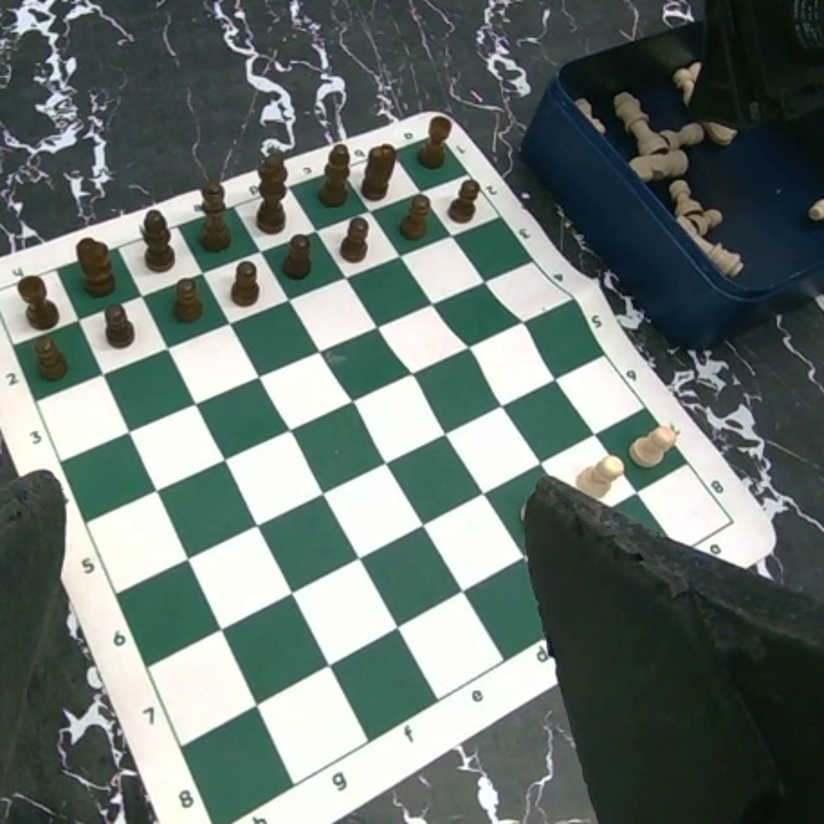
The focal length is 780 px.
The distance from the fingertips to the board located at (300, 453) is 9.9 in.
Measured from the fingertips, the tan pawn located at (651, 446) is 12.3 in away.
